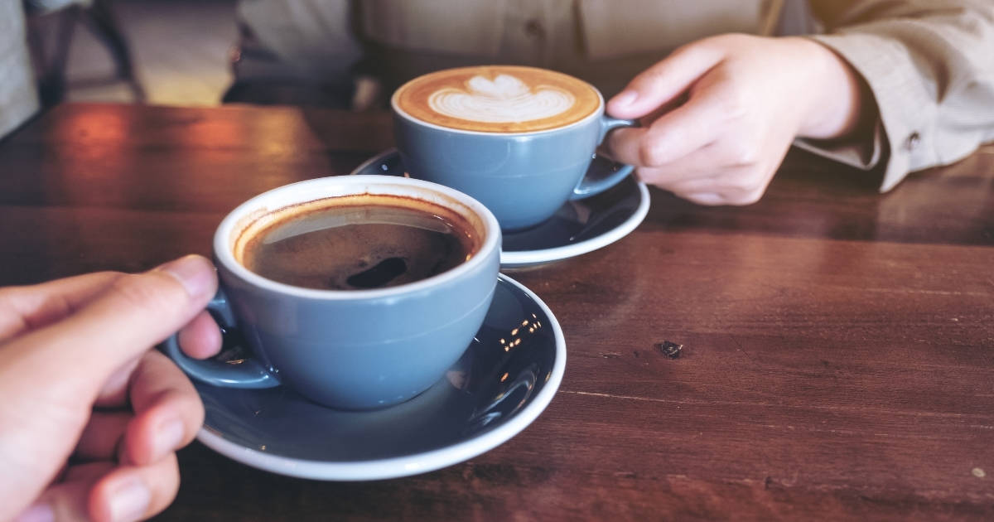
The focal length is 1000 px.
From one end to the other, the blue coffee cup @ (349, 322) is roughly 11.4 cm.
Measured across, the blue coffee cup @ (349, 322) comes to 7.9 cm.
